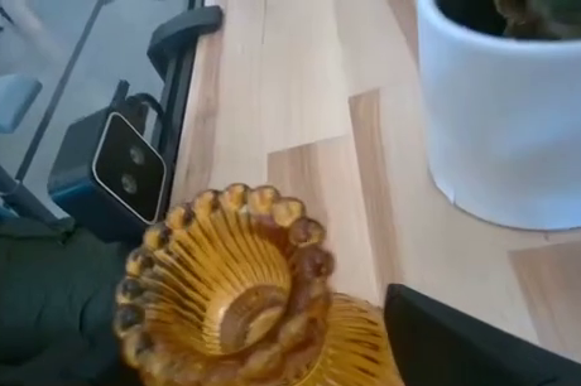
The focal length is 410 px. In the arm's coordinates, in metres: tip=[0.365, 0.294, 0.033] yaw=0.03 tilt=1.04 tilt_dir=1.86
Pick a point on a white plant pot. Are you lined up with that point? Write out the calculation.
White plant pot: pixel (537, 114)
Where the gripper would land if it went straight down: (287, 299)
Gap right in the picture: about 0.069 m
Gap up in the picture: about 0.032 m
Picture right, in the arm's axes = (cos(yaw), sin(yaw)) = (cos(0.03), sin(0.03)) = (1.000, 0.030)
Picture up, in the arm's axes = (-sin(yaw), cos(yaw)) = (-0.030, 1.000)
Move = gap right * picture right + gap up * picture up = 0.069 * (1.000, 0.030) + 0.032 * (-0.030, 1.000) = (0.068, 0.034) m
Goal = tip + move = (0.365, 0.294) + (0.068, 0.034) = (0.433, 0.328) m
Length of the move = sqrt(0.068^2 + 0.034^2) = 0.076 m
Lined up (within 0.02 m)? 0.076 >= 0.02, so no
